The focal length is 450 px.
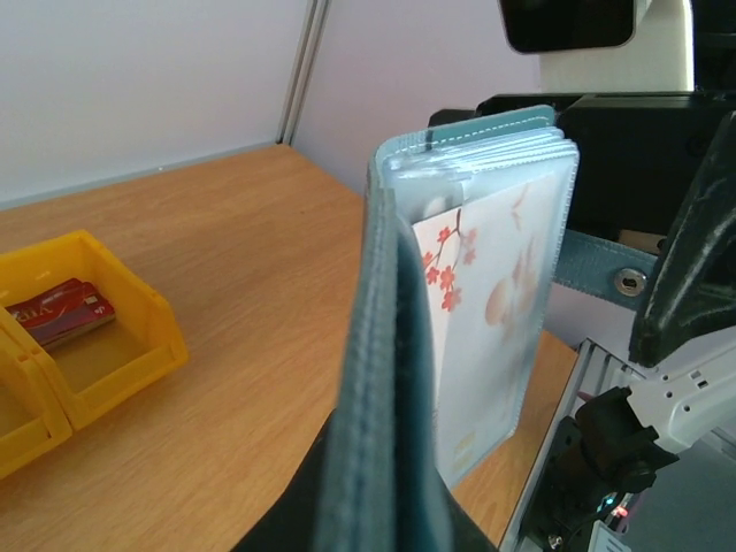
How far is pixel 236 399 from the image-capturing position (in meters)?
0.484

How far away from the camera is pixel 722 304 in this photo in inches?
5.07

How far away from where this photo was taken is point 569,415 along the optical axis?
2.072ft

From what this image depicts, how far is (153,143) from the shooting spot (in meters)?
0.727

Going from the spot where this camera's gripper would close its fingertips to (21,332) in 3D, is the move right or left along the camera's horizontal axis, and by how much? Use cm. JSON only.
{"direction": "left", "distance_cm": 29.0}

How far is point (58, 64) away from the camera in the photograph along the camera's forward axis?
0.546 metres

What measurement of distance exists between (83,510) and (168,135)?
0.572 m

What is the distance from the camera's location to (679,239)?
0.350ft

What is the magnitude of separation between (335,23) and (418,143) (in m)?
0.843

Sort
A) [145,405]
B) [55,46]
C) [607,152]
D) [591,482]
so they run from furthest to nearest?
1. [55,46]
2. [591,482]
3. [145,405]
4. [607,152]

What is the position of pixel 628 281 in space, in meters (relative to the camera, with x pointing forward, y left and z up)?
(0.152, -0.090, -0.003)

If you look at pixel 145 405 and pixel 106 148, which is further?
pixel 106 148

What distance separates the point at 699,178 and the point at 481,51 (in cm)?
67.4

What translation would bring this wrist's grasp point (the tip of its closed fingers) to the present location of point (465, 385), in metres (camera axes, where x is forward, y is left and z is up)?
(0.021, -0.026, 0.004)

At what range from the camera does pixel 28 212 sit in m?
0.578

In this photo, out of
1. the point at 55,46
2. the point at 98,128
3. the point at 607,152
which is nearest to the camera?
the point at 607,152

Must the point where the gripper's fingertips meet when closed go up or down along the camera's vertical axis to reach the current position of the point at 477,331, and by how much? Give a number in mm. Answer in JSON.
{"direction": "up", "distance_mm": 19}

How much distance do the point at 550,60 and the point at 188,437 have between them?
0.436 metres

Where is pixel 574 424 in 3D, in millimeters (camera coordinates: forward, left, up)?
(609, -286, -207)

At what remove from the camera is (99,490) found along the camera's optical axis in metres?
0.380

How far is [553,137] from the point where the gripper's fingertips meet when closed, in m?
0.083

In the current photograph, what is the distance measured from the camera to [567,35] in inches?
5.97

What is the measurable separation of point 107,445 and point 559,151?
17.77 inches

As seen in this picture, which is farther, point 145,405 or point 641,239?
point 145,405

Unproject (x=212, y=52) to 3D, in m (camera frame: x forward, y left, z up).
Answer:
(0.711, 0.242, 0.351)

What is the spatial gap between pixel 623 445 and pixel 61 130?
2.528ft
